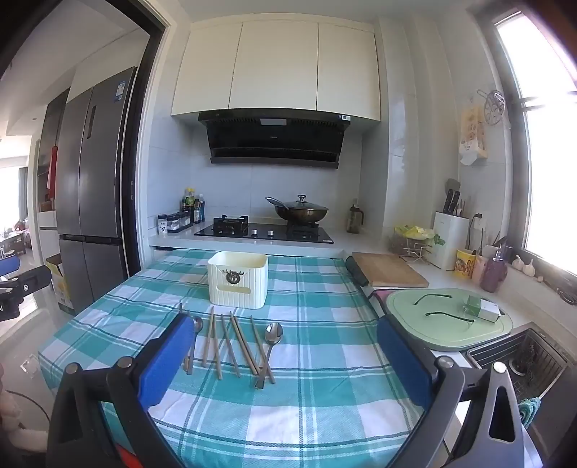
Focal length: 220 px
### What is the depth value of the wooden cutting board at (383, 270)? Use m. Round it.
approx. 0.72 m

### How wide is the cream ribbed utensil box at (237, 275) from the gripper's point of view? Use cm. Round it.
approx. 16 cm

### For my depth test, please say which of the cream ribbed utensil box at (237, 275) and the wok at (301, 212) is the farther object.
the wok

